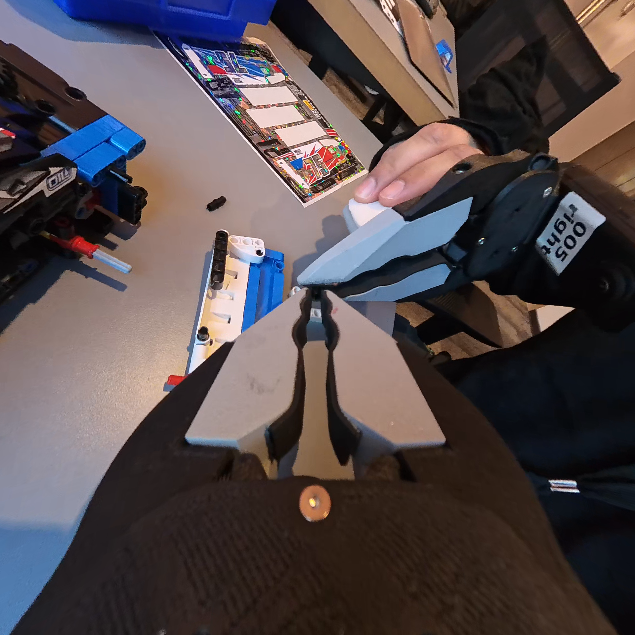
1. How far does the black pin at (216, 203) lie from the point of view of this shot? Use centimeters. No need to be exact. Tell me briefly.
19 cm, roughly.
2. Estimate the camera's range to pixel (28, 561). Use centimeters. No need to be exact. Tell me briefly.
It's about 9 cm away.
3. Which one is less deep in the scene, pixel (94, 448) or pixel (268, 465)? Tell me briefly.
pixel (268, 465)
